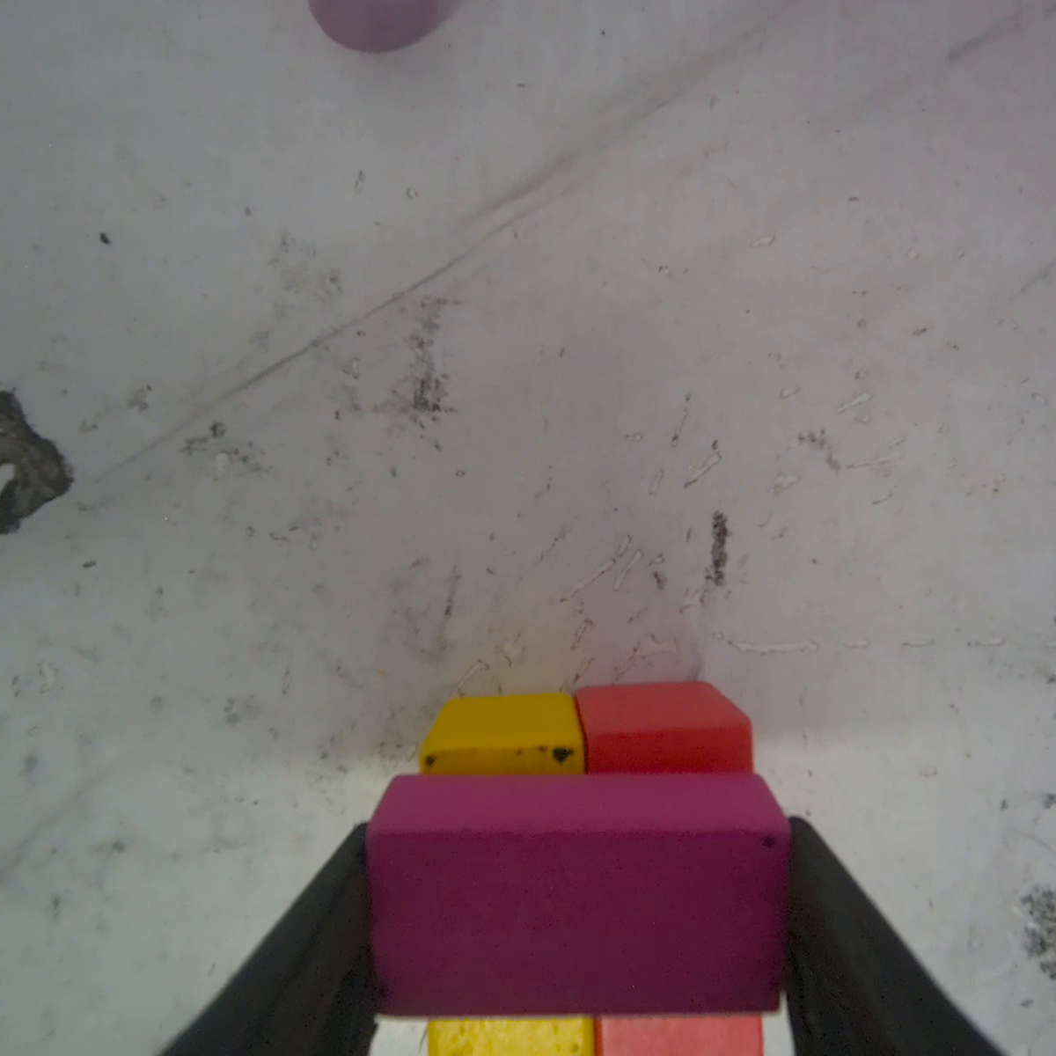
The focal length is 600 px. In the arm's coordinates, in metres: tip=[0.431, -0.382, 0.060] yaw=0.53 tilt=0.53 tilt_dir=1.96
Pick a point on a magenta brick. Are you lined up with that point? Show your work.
Magenta brick: at (577, 891)
Going straight down, the gripper lands at: (577, 865)
Offset right in the picture ≈ 0.000 m
Offset up in the picture ≈ 0.001 m
Picture right, in the arm's axes = (cos(yaw), sin(yaw)) = (cos(0.53), sin(0.53)) = (0.863, 0.506)
Picture up, in the arm's axes = (-sin(yaw), cos(yaw)) = (-0.506, 0.863)
Move = offset right × picture right + offset up × picture up = 0.000 × (0.863, 0.506) + 0.001 × (-0.506, 0.863) = (-0.001, 0.001) m
Goal = tip + move = (0.431, -0.382) + (-0.001, 0.001) = (0.430, -0.381) m
Length of the move = √((-0.001)² + 0.001²) = 0.001 m
Lined up (within 0.02 m)? 0.001 < 0.02, so yes
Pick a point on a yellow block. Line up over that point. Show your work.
Yellow block: at (502, 731)
Going straight down, the gripper lands at: (577, 865)
Offset right in the picture ≈ -0.011 m
Offset up in the picture ≈ 0.016 m
Picture right, in the arm's axes = (cos(yaw), sin(yaw)) = (cos(0.53), sin(0.53)) = (0.863, 0.506)
Picture up, in the arm's axes = (-sin(yaw), cos(yaw)) = (-0.506, 0.863)
Move = offset right × picture right + offset up × picture up = -0.011 × (0.863, 0.506) + 0.016 × (-0.506, 0.863) = (-0.018, 0.008) m
Goal = tip + move = (0.431, -0.382) + (-0.018, 0.008) = (0.413, -0.374) m
Length of the move = √((-0.018)² + 0.008²) = 0.01970 m
Already lined up (within 0.02 m)? 0.01970 < 0.02, so yes
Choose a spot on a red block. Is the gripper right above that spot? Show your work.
Red block: at (663, 727)
Going straight down, the gripper lands at: (577, 865)
Offset right in the picture ≈ 0.016 m
Offset up in the picture ≈ 0.017 m
Picture right, in the arm's axes = (cos(yaw), sin(yaw)) = (cos(0.53), sin(0.53)) = (0.863, 0.506)
Picture up, in the arm's axes = (-sin(yaw), cos(yaw)) = (-0.506, 0.863)
Move = offset right × picture right + offset up × picture up = 0.016 × (0.863, 0.506) + 0.017 × (-0.506, 0.863) = (0.005, 0.023) m
Goal = tip + move = (0.431, -0.382) + (0.005, 0.023) = (0.436, -0.359) m
Length of the move = √(0.005² + 0.023²) = 0.024 m
Lined up (within 0.02 m)? 0.024 ≥ 0.02, so no
